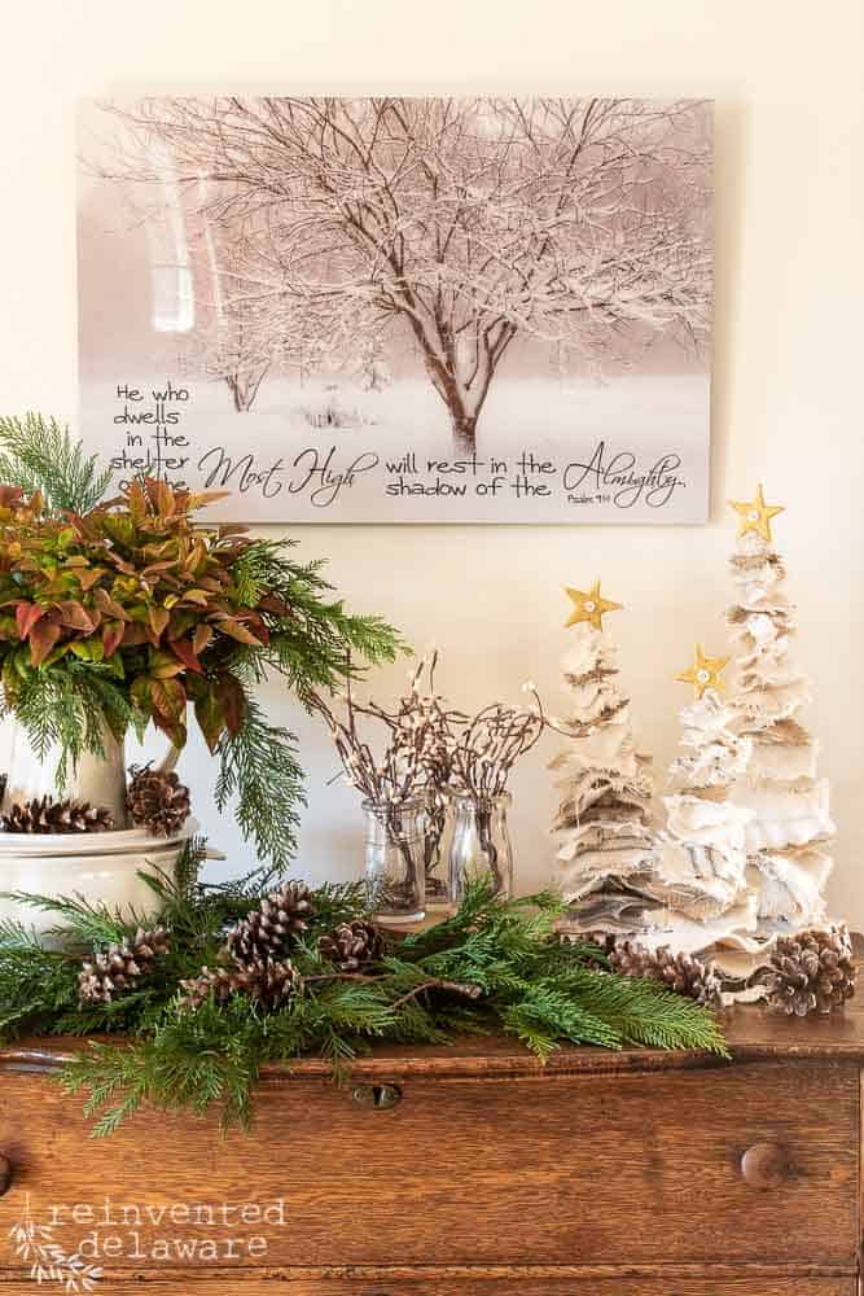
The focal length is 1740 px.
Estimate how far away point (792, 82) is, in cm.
173.7
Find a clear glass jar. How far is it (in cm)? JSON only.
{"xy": [395, 861], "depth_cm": 153.9}
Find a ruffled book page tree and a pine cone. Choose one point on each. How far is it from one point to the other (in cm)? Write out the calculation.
Ruffled book page tree: at (711, 814), depth ~ 149.6 cm
Pine cone: at (667, 970), depth ~ 145.0 cm
Difference across the image ~ 13.3 cm
Depth difference = 149.6 - 145.0 = 4.6 cm
Distance = sqrt(difference across the image**2 + depth difference**2) = sqrt(13.3**2 + 4.6**2) = 14.1 cm
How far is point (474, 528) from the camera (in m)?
1.749
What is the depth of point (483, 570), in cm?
175.3
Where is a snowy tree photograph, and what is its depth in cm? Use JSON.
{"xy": [400, 303], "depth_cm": 172.5}
